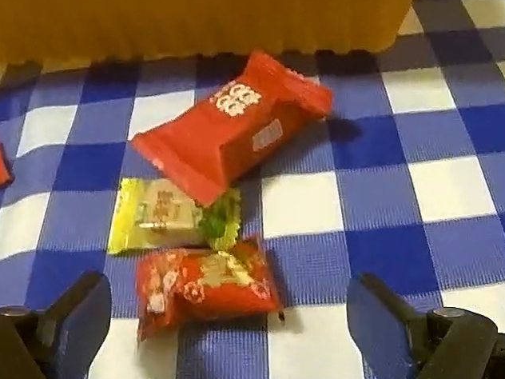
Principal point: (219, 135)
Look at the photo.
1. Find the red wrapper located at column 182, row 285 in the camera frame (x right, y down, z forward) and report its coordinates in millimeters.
(-14, 43, 173)
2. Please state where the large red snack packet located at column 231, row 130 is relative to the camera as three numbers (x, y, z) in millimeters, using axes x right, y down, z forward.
(1, -3, 209)
